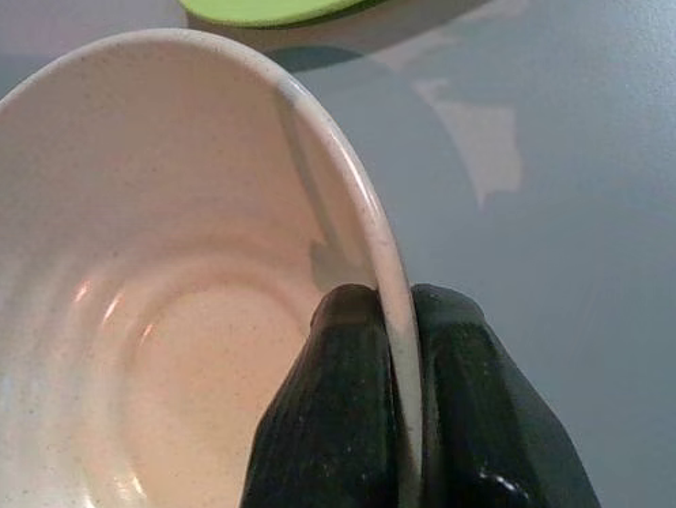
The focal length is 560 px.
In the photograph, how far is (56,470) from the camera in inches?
6.54

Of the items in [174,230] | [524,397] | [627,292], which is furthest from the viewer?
[174,230]

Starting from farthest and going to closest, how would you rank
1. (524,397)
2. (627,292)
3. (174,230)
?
(174,230) → (627,292) → (524,397)

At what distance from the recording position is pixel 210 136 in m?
0.135

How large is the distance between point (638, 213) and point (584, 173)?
16 mm

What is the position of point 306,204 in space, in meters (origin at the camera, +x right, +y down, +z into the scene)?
(-0.007, -0.011, 0.129)

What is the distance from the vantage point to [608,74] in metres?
0.134

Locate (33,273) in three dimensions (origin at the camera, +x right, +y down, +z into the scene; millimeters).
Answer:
(-94, 6, 171)

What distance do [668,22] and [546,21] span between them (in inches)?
1.15

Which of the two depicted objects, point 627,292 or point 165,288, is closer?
point 627,292

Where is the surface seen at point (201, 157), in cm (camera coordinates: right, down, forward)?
(-3.5, -2.4, 14.1)

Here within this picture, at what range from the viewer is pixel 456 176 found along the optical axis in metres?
0.148

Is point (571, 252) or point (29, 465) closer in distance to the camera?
point (571, 252)

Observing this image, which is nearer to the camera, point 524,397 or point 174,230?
point 524,397

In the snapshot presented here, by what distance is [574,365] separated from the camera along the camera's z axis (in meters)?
0.123

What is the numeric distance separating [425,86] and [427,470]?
0.120 metres

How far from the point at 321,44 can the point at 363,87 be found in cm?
2.8

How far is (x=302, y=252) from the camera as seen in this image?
137 mm

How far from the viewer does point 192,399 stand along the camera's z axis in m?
0.157

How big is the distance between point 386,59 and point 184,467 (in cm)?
13.4

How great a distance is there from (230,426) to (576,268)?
97mm

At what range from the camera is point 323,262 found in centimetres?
13.3

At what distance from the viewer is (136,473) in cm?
16.2
